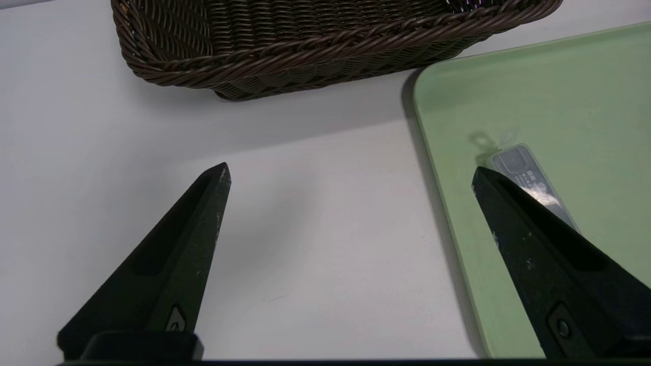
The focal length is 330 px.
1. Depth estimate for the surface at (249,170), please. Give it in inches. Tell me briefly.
Relative to the camera, the surface at (249,170) sits at a depth of 11.4 in.
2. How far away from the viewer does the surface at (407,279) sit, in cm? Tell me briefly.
Along the camera's viewing axis, the surface at (407,279) is 26.1 cm out.
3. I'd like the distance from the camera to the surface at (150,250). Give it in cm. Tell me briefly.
The surface at (150,250) is at a depth of 8.0 cm.
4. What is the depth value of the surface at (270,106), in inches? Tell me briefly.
The distance from the camera to the surface at (270,106) is 12.0 in.
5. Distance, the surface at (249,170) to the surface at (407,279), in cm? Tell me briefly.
As the crow flies, the surface at (249,170) to the surface at (407,279) is 16.1 cm.
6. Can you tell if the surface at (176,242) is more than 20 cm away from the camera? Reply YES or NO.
NO
